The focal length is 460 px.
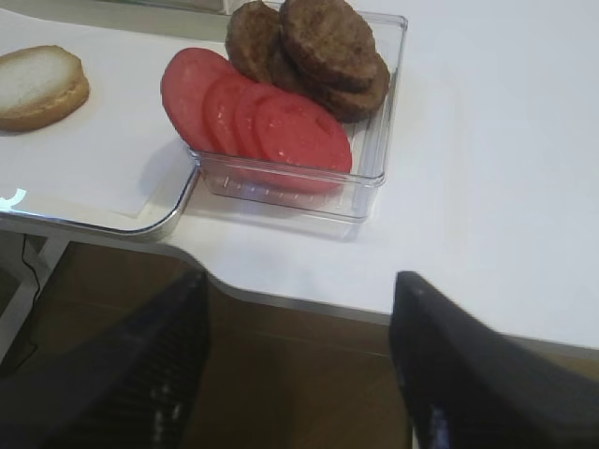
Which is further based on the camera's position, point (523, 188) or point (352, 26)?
point (352, 26)

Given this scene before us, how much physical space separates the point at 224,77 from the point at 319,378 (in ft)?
3.03

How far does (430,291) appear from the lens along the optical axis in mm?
106

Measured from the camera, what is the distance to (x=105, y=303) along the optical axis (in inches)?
47.47

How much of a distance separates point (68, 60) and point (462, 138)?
349mm

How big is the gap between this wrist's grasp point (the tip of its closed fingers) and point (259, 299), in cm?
18.6

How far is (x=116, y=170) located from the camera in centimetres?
35.5

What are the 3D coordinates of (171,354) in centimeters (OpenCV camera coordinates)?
(-3.0, 3.3, 10.4)

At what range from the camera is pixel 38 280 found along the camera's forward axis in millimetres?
1205

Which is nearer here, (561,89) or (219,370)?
(561,89)

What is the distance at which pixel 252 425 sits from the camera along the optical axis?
1039mm

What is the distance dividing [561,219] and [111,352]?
33.4 cm

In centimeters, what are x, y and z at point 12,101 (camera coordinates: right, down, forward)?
(-23.8, -8.9, 37.8)

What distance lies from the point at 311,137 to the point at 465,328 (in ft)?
0.86

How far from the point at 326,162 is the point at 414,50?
0.20 meters

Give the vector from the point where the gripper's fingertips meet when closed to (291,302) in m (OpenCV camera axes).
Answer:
(-0.006, 0.035, 0.176)

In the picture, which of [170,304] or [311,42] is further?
[311,42]

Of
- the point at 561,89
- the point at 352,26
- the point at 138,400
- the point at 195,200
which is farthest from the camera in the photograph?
the point at 561,89

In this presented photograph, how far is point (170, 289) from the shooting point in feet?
0.34

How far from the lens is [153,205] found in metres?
0.34

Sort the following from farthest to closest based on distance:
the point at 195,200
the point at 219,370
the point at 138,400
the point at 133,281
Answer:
the point at 133,281 → the point at 219,370 → the point at 195,200 → the point at 138,400

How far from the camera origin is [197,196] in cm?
34.2

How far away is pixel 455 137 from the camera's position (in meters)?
0.38

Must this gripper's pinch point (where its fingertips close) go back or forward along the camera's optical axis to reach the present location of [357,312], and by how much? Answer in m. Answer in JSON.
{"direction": "forward", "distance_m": 0.171}

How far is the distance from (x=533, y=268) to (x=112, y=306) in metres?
1.12

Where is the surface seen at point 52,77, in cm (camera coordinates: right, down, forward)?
(-21.3, -11.4, 39.4)

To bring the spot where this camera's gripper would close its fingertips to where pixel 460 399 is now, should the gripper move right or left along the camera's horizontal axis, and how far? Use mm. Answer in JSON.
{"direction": "right", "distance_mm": 31}
